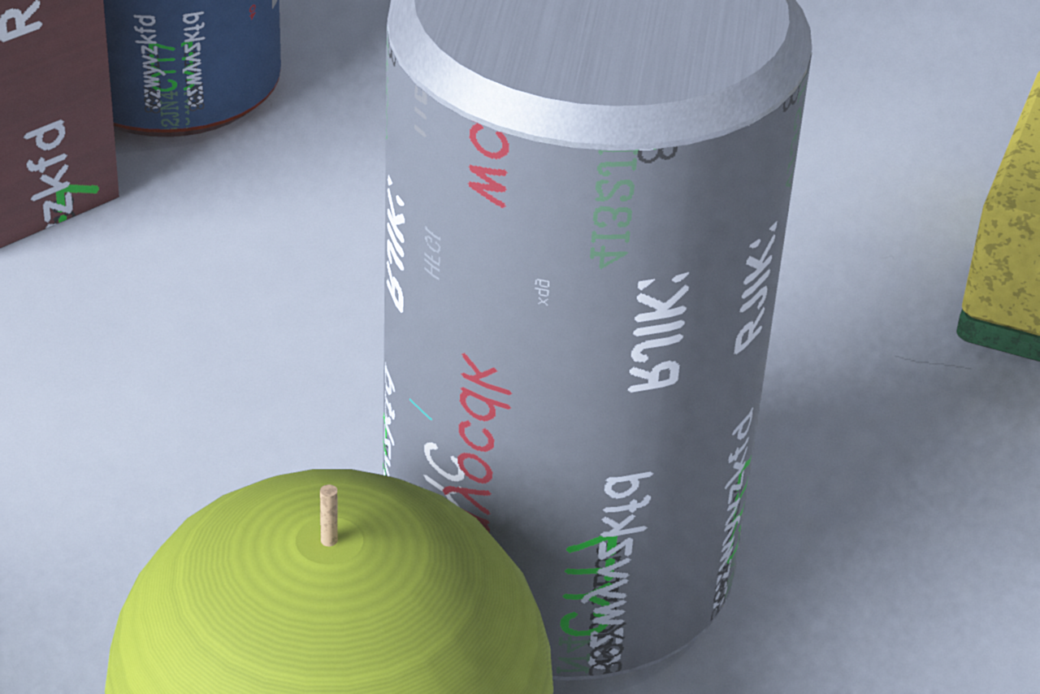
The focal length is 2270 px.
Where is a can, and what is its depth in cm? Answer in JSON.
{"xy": [590, 292], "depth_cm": 34.5}
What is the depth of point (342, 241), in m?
0.503
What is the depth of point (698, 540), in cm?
39.0
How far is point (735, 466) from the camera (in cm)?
38.9
